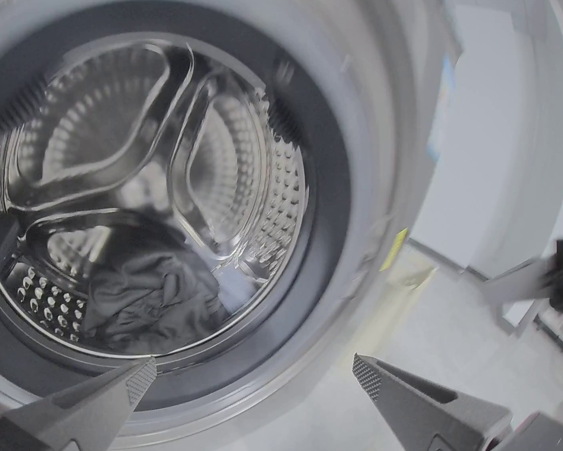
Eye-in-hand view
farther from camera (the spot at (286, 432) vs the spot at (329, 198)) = The spot at (286, 432).
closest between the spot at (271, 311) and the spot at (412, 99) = The spot at (412, 99).
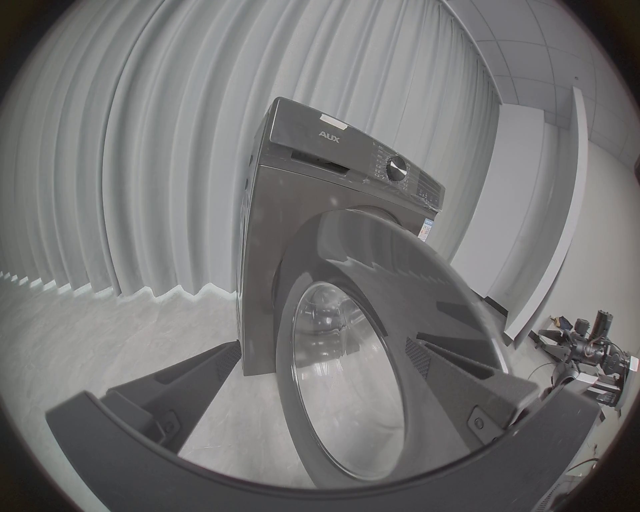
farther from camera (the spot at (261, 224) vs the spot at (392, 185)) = The spot at (392, 185).
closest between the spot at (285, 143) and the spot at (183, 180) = The spot at (285, 143).
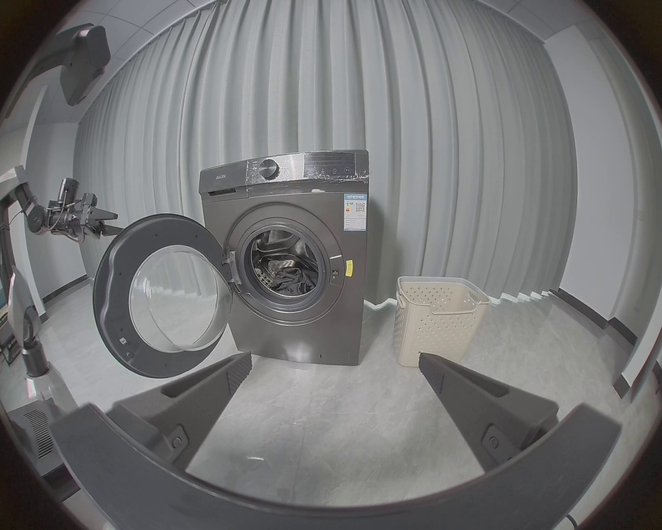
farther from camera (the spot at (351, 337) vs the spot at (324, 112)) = The spot at (324, 112).
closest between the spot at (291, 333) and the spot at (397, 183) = The spot at (291, 333).
